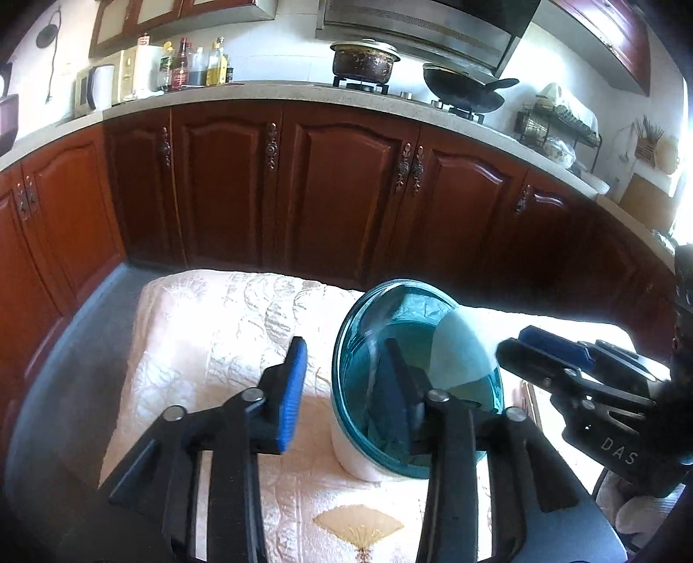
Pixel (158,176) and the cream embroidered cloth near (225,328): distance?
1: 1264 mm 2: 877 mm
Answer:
2
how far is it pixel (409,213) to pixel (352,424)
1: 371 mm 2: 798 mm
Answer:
2
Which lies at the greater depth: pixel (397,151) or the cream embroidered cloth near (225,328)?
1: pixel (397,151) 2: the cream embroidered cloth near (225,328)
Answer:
1
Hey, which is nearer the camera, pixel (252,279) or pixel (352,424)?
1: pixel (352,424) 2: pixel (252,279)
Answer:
1
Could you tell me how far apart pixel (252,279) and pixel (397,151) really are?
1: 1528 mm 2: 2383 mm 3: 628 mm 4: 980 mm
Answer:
3
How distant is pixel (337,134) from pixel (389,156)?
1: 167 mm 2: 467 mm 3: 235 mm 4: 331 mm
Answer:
1
